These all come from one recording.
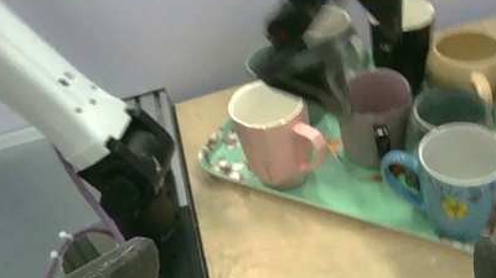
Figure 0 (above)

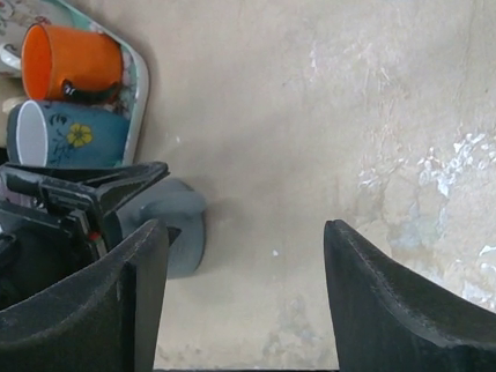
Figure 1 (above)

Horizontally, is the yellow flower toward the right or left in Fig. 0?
right
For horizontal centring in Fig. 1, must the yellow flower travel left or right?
right
